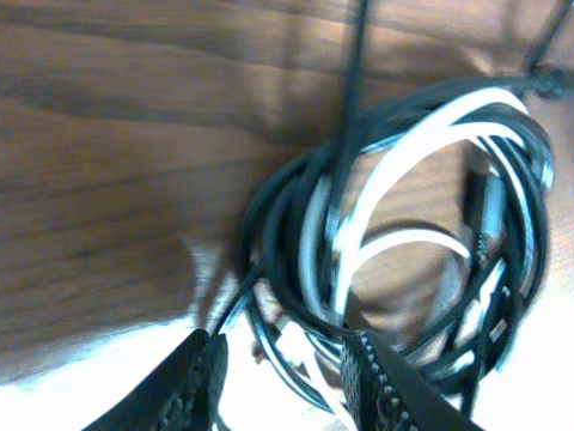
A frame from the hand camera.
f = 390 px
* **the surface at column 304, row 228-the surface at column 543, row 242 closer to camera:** the surface at column 304, row 228
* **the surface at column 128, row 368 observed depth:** 0.101 meters
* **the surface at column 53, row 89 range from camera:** 0.081 meters
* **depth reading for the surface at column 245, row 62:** 0.099 meters
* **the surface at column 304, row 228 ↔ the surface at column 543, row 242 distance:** 0.100 meters
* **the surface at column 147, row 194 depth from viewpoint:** 0.095 meters
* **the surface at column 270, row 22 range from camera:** 0.100 meters
